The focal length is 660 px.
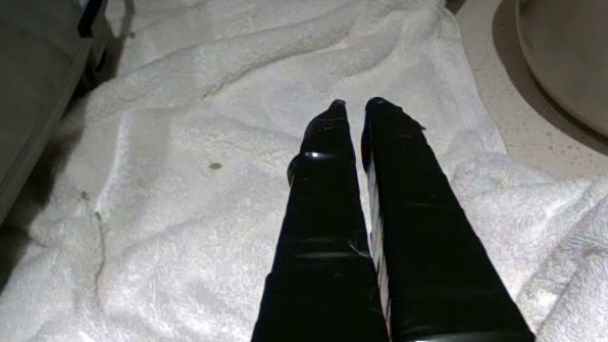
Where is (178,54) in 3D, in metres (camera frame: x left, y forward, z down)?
(0.086, 0.454, -0.080)

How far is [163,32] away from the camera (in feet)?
1.583

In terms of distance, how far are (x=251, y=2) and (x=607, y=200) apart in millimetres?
295

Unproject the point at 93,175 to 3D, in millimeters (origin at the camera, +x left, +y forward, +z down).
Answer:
(123, 391, 2)

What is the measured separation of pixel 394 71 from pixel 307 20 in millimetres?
79

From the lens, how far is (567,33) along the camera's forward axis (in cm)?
37.8

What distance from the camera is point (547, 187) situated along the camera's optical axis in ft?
1.136

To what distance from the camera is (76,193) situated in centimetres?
38.3

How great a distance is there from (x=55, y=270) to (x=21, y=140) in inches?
2.83

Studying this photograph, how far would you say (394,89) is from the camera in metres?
0.438

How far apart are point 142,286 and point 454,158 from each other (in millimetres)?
189

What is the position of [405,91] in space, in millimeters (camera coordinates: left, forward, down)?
(-67, 435, -53)

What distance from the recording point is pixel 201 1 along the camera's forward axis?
19.86 inches

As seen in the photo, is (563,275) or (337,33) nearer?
(563,275)

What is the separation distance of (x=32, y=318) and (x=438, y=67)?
29.5 centimetres

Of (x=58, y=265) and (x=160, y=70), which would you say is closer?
(x=58, y=265)

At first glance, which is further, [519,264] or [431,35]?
[431,35]

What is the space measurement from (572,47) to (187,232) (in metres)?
0.244

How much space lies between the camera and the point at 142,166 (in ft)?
1.289

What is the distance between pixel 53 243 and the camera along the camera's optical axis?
359mm

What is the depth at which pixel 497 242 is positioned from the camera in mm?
338
